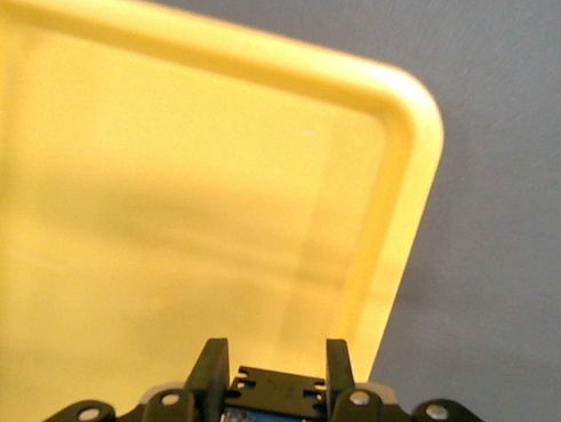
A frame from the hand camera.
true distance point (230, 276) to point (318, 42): 146 mm
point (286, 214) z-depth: 263 mm
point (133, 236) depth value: 272 mm
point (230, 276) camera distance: 273 mm
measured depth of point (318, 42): 244 mm
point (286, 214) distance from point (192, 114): 79 mm
